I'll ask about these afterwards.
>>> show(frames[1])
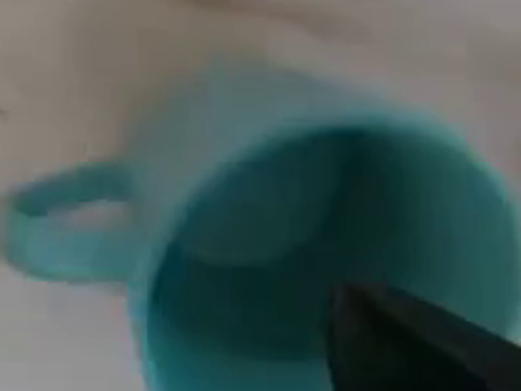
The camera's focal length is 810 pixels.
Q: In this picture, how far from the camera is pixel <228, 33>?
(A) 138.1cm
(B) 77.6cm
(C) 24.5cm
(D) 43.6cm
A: (C) 24.5cm
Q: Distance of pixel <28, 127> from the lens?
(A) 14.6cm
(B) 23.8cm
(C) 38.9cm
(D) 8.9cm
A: (B) 23.8cm
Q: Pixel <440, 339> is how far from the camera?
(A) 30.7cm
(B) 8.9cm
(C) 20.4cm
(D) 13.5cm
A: (B) 8.9cm
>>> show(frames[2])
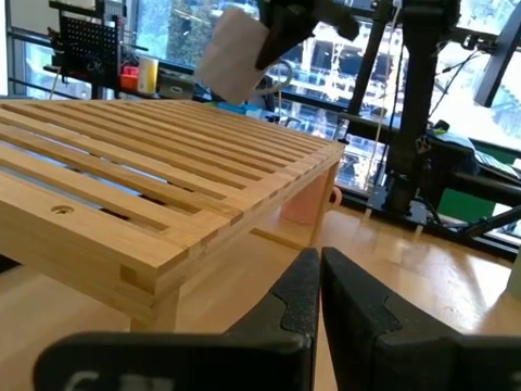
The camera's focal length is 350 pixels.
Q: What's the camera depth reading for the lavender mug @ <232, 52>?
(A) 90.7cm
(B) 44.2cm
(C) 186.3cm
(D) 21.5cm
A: (B) 44.2cm
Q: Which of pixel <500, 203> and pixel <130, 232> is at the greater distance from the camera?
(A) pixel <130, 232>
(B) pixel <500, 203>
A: (B) pixel <500, 203>
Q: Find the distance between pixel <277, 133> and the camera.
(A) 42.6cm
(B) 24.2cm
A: (A) 42.6cm
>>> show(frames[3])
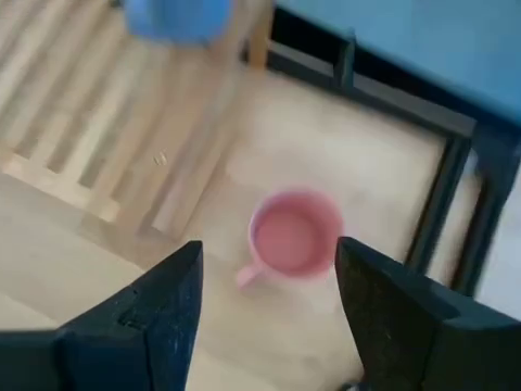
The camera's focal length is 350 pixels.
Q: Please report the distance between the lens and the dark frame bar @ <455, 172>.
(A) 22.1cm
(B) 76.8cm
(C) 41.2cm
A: (C) 41.2cm
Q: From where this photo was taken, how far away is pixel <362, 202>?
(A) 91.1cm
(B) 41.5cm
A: (B) 41.5cm
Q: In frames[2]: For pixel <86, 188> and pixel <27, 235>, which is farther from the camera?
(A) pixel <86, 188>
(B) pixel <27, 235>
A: (A) pixel <86, 188>
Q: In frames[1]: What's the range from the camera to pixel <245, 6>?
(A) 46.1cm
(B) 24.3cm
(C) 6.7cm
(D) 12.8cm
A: (B) 24.3cm
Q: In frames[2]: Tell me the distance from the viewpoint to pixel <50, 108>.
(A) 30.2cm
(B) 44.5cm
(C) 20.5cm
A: (A) 30.2cm
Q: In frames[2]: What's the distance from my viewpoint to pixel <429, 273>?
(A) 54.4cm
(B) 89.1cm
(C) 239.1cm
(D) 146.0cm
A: (A) 54.4cm
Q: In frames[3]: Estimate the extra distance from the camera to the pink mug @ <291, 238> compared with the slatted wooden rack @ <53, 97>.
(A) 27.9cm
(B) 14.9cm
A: (B) 14.9cm
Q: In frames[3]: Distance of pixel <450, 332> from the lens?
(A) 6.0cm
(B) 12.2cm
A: (A) 6.0cm
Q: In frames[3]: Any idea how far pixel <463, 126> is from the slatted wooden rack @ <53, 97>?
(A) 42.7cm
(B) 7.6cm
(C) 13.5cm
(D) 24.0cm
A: (A) 42.7cm
